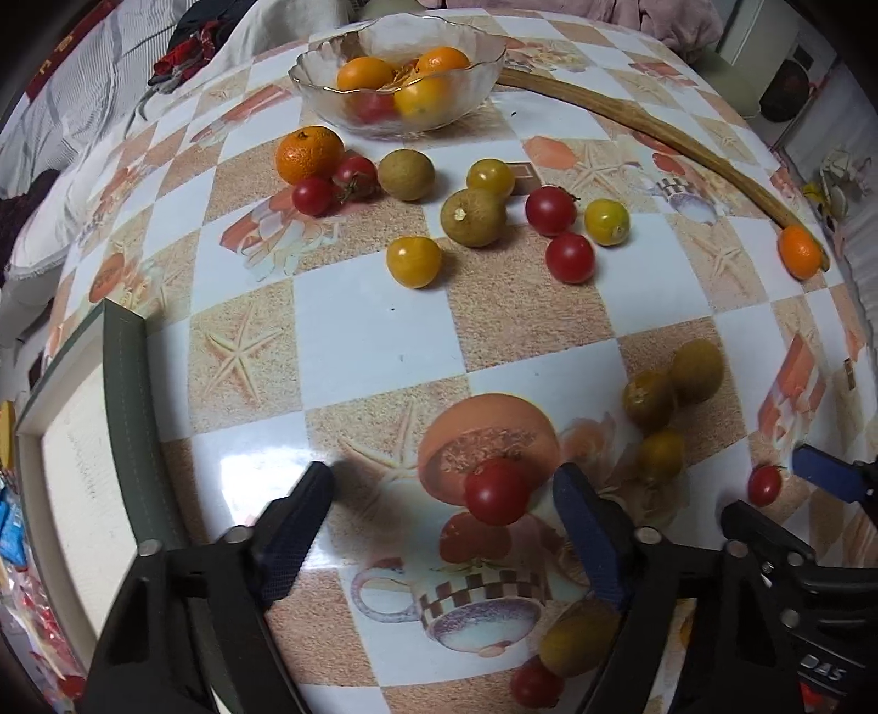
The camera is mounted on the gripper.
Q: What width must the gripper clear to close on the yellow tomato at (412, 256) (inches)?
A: 0.8in
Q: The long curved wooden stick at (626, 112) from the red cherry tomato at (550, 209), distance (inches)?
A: 5.7in
